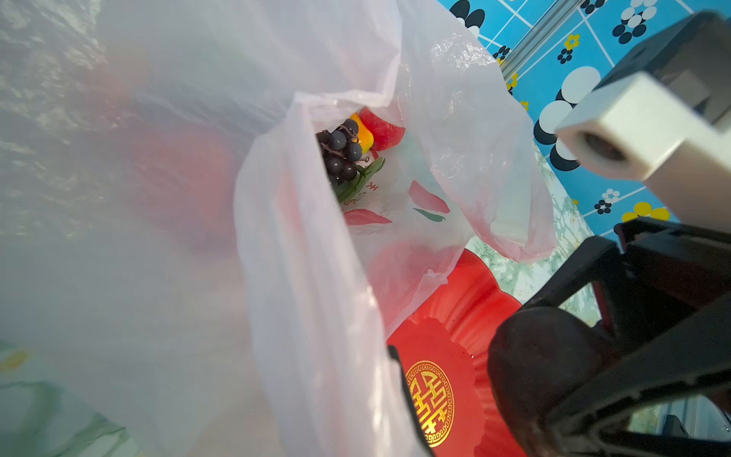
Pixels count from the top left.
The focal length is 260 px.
Operator: Compute the depth of the surface at x=545, y=172 in camera coordinates. Answer in a sentence.
Robot: I'd estimate 611 millimeters.
Operator: So how far away from us is the surface at x=668, y=53 in this picture? Answer in a sentence.
Robot: Its depth is about 83 millimeters.
Operator: Is it the case that the surface at x=595, y=259 is closer to the camera than the surface at x=116, y=379? Reply YES or NO.
Robot: YES
Operator: Depth reading at the surface at x=138, y=418? Tell me briefly.
Robot: Approximately 149 millimeters.
Operator: Which object has the greater depth, the surface at x=684, y=145 or the surface at x=565, y=173? Answer in a sentence.
Robot: My answer is the surface at x=565, y=173.
